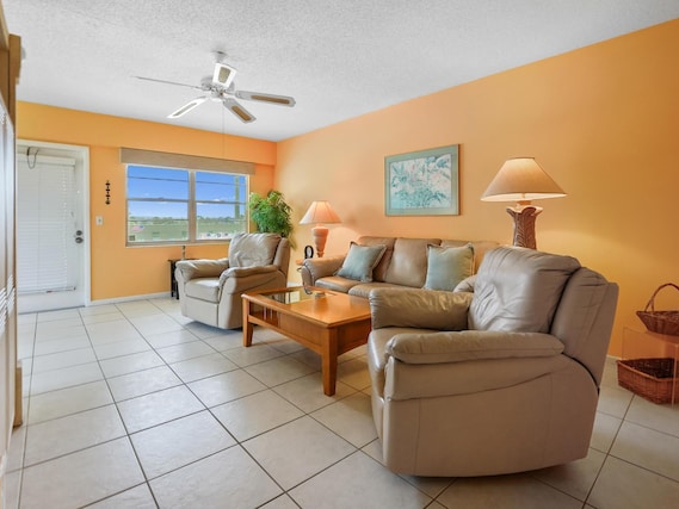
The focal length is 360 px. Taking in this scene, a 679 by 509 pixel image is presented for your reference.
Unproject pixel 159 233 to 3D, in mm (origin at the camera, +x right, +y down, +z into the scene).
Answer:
(-2615, -311, 5112)

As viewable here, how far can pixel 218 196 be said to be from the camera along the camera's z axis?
5697mm

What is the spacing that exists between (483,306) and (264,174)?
506 centimetres

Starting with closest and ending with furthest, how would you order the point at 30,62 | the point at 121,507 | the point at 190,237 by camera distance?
the point at 121,507 → the point at 30,62 → the point at 190,237

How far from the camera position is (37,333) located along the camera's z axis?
3346 mm

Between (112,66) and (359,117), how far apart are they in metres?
2.73

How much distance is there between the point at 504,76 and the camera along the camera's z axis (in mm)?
3280

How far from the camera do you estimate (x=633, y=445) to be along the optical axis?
68.2 inches

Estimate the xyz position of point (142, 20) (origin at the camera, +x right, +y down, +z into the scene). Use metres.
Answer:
(-1.36, -1.62, 2.44)

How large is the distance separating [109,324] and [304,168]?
3.36m

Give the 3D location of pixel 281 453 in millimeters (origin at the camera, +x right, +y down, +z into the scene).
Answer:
(-270, 917, 1631)

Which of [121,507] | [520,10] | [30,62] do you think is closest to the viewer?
[121,507]

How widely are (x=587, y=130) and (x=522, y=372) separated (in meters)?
2.38

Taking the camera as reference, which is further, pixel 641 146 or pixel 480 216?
pixel 480 216

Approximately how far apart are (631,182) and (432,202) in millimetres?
1688

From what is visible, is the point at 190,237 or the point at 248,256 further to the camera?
the point at 190,237

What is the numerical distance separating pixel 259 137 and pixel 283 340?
3.84 metres

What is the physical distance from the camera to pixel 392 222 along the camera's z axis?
4.33 metres

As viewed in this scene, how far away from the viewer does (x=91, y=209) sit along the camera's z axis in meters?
4.45

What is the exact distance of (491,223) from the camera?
343 cm

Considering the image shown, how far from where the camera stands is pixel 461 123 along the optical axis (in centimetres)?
361

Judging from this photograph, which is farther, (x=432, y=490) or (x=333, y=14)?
(x=333, y=14)

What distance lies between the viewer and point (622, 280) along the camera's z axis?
2.73 meters
